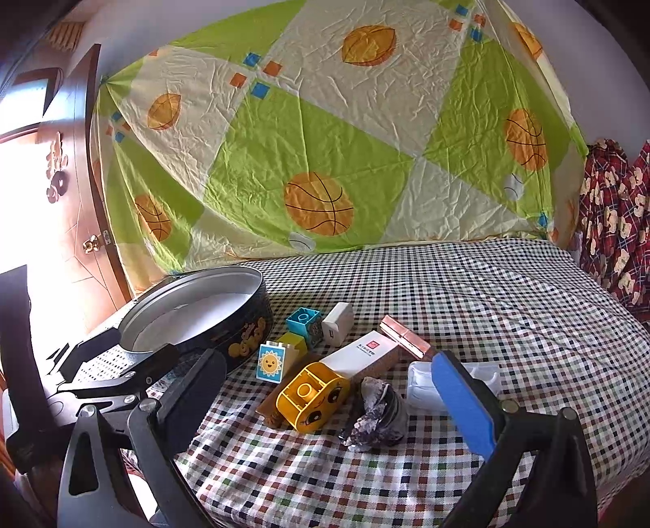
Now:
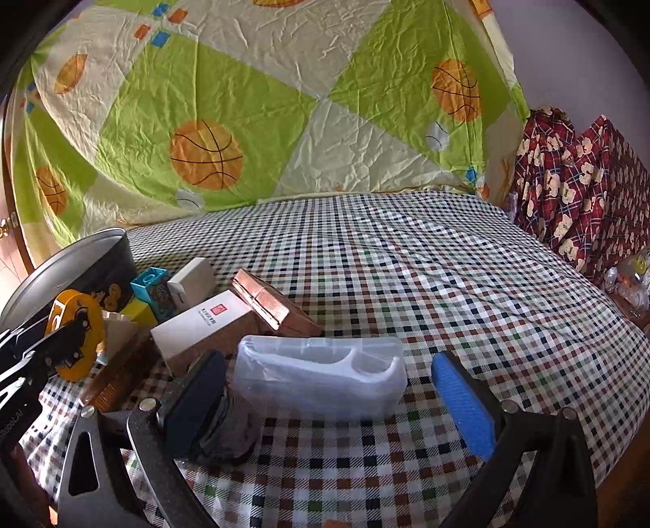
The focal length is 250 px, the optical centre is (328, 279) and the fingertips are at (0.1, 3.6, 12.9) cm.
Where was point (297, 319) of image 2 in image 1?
[435, 351]
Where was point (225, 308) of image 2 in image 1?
[377, 344]
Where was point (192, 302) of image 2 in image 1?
[341, 337]
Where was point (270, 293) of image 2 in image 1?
[413, 333]
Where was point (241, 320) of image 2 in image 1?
[391, 352]
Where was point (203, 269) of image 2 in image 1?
[348, 313]
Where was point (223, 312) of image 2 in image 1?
[377, 347]
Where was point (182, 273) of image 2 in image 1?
[333, 315]
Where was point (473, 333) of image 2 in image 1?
[538, 362]
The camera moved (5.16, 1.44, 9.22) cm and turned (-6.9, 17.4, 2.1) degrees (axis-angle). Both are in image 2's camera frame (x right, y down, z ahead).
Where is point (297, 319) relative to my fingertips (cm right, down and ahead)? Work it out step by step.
In image 1: (435, 351)
Lens distortion: too large to triangulate
Estimated depth: about 15.8 cm
Right of the camera = (x - centre x) * depth / focal length = (297 - 328) * 15.8 / 250 = -2.0 cm
Down from the camera = (y - centre y) * depth / focal length = (319 - 279) * 15.8 / 250 = 2.5 cm
From the fingertips = (right, down, depth) - fingertips = (-2.0, 2.5, 15.8) - (0.1, 3.6, 12.9) = (-2.1, -1.1, 2.9) cm
Would closing now pinch that exact spot? no
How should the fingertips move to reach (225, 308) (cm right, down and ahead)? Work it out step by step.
In image 1: (377, 344)
Lens distortion: too large to triangulate
Estimated depth: about 17.8 cm
Right of the camera: about -7.8 cm
Down from the camera: about 2.2 cm
From the fingertips = (right, down, depth) - fingertips = (-7.8, 2.2, 17.8) - (0.1, 3.6, 12.9) = (-7.9, -1.4, 4.9) cm
Would closing now pinch that exact spot? no
